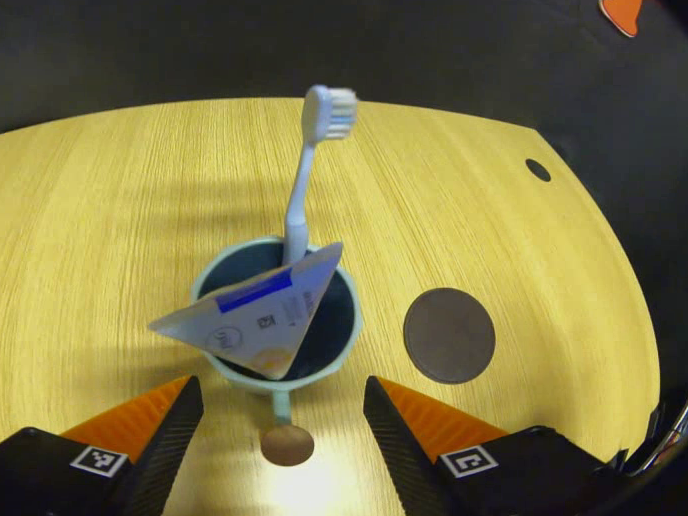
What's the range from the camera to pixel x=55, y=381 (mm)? About 175 mm.
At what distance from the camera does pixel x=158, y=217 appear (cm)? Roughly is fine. About 29 cm.
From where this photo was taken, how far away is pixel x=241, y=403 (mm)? About 226 mm.
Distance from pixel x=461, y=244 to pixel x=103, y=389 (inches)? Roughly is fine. About 16 in.
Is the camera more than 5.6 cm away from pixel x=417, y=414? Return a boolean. True
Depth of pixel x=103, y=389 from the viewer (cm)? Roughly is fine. About 19 cm.
